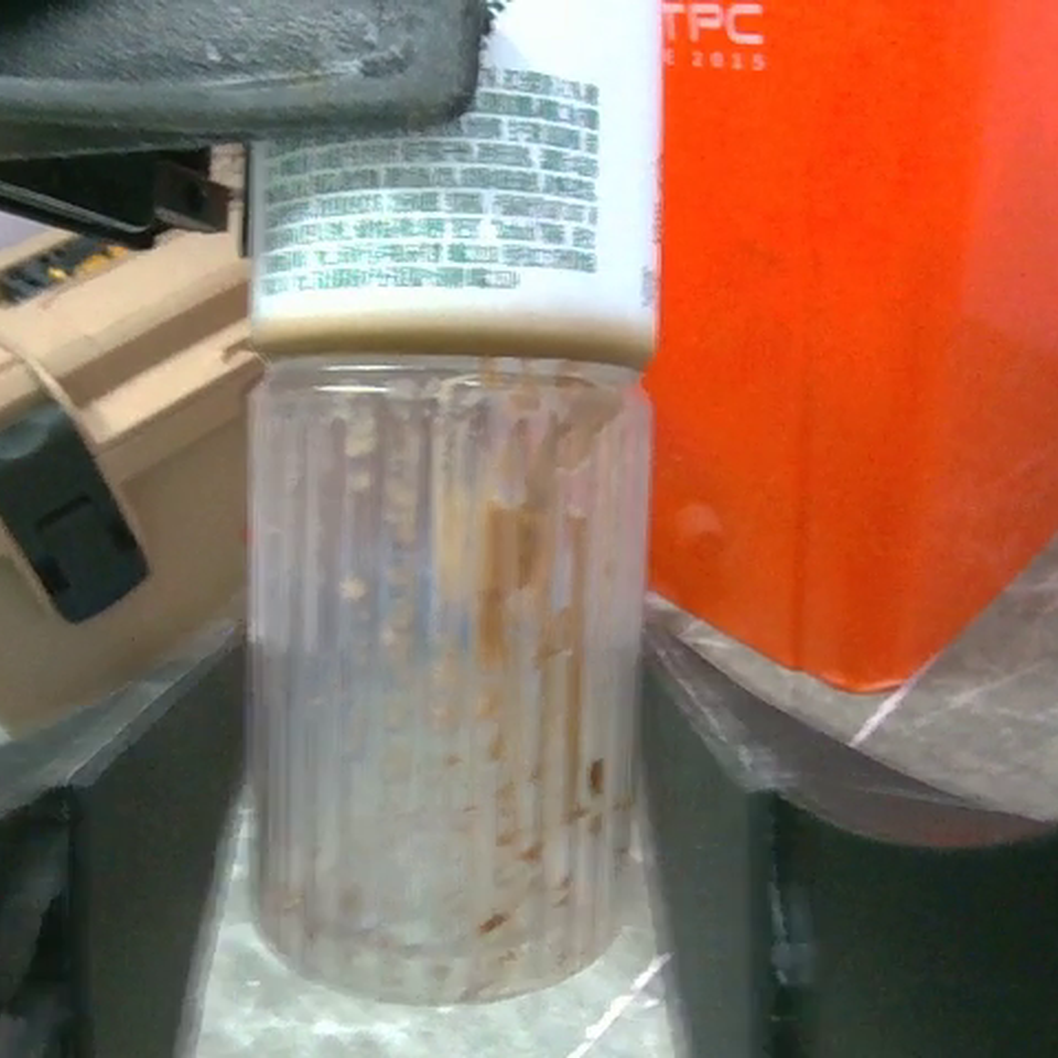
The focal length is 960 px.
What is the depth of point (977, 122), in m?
0.293
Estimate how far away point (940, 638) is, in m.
0.479
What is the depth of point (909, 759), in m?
0.443
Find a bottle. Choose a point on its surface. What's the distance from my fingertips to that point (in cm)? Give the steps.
Where the fingertips would meet: at (443, 645), depth: about 14.9 cm
Bottle: at (452, 243), depth: about 10.5 cm
Forward = object depth - fingertip depth = 10.5 - 14.9 = -4.4 cm
Right of the fingertips: about 0.3 cm
Down from the fingertips: about -4.9 cm
Total distance = sqrt(forward^2 + right^2 + down^2) = sqrt((-4.4)^2 + 0.3^2 + (-4.9)^2) = 6.6 cm
